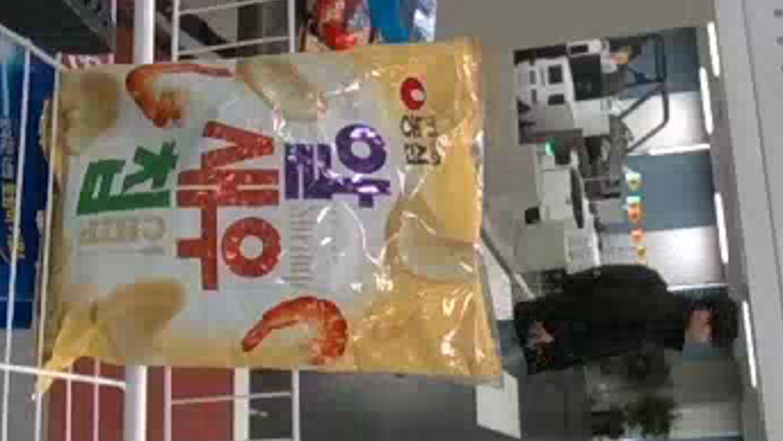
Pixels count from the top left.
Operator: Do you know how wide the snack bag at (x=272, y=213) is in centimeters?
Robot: I'd put it at 20.6 cm.
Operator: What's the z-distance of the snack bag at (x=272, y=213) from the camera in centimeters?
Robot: 43.2 cm, roughly.
